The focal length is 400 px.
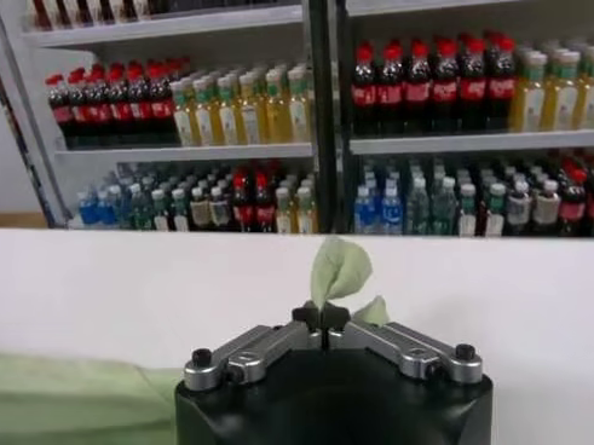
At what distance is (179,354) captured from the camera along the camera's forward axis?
0.331 meters

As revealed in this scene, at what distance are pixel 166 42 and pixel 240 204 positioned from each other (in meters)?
0.667

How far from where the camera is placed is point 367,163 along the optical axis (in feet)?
4.523

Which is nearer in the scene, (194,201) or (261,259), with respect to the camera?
(261,259)

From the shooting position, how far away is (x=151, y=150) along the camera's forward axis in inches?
49.51

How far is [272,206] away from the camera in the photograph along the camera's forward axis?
128.5cm

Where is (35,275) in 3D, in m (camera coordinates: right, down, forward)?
(-0.304, 0.061, 0.472)

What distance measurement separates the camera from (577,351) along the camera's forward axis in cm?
29.1

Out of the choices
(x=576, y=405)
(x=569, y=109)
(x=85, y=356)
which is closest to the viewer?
(x=576, y=405)

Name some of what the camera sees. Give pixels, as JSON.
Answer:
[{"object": "green tuft", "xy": [336, 269]}]

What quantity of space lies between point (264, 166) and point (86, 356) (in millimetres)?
1104

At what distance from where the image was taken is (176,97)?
122.3 centimetres

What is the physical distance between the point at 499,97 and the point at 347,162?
431 millimetres

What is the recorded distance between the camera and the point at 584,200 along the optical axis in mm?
1059

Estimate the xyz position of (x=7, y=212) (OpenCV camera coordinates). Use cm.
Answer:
(-169.4, -6.0, 239.2)

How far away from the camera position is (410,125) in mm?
1118

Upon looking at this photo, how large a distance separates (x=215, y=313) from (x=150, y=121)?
1055 mm

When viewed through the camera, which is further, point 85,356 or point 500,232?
point 500,232
